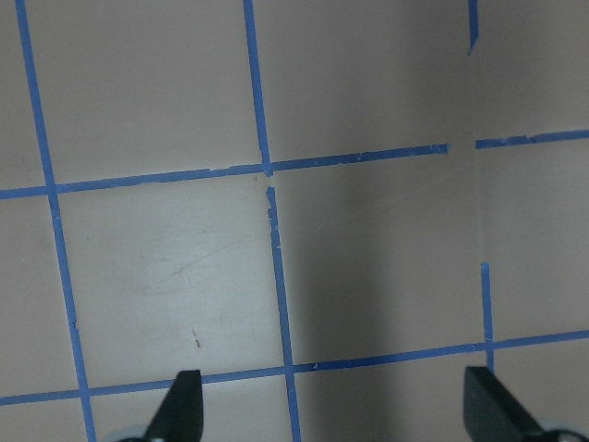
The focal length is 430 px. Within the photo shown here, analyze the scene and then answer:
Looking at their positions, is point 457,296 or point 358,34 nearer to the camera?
point 358,34

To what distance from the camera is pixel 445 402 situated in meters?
0.516

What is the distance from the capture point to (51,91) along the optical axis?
46.2 centimetres

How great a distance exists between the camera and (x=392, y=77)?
472 millimetres

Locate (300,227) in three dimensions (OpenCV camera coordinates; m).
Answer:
(0.007, 0.007, 0.487)

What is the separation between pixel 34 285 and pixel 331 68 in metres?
0.411

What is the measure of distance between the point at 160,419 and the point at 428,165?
1.408 feet

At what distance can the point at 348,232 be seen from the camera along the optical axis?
0.489m

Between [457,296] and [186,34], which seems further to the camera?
[457,296]

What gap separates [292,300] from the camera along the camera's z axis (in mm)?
497

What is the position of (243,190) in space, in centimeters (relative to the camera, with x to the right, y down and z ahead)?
(-5.7, -3.4, 48.1)

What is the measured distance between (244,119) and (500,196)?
30.3 cm

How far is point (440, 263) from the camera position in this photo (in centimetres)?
49.6

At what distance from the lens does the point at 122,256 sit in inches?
19.08

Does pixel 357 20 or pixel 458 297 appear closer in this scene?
pixel 357 20

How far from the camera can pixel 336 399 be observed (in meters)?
0.511

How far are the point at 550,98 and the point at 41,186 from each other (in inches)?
22.61

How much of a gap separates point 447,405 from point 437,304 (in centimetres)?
12.7

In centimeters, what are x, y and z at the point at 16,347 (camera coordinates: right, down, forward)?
(-32.0, 14.5, 49.2)

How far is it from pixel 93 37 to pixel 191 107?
4.89 inches

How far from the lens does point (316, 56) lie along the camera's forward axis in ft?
1.533
